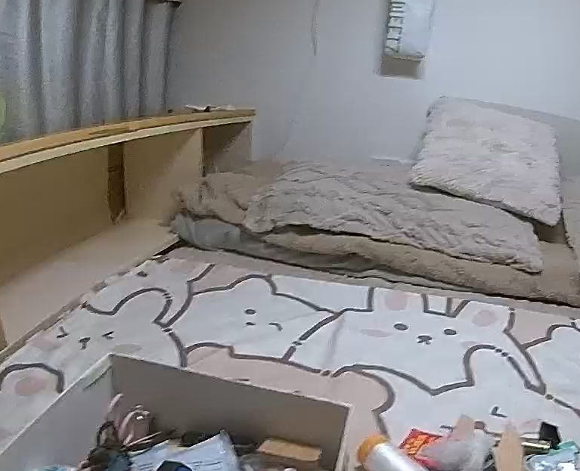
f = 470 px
[request] What depth does the camera see the white open box at (x=234, y=393) at? Answer in m. Reply in plain English.
[reply] Roughly 0.42 m.
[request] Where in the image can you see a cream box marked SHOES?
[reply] This photo doesn't show any cream box marked SHOES.
[request] Could you estimate how far the surface at (x=430, y=78) is from the camera? Answer in m. Reply in plain English.
[reply] It's 1.27 m away.
[request] So how far away from us is the surface at (x=135, y=153) in this picture? Answer in m. Reply in plain English.
[reply] 1.21 m or so.
